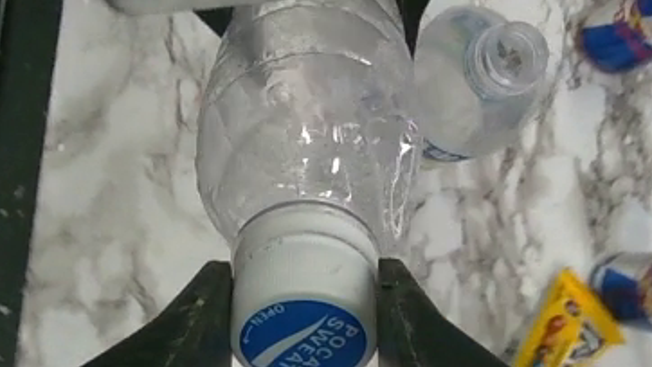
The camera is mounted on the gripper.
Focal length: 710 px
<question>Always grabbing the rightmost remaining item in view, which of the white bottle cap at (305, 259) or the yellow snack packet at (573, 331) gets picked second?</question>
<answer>The white bottle cap</answer>
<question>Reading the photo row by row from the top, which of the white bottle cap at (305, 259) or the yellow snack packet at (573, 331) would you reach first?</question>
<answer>The white bottle cap</answer>
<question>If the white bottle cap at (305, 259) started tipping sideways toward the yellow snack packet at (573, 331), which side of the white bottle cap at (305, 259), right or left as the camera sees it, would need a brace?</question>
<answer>Right</answer>
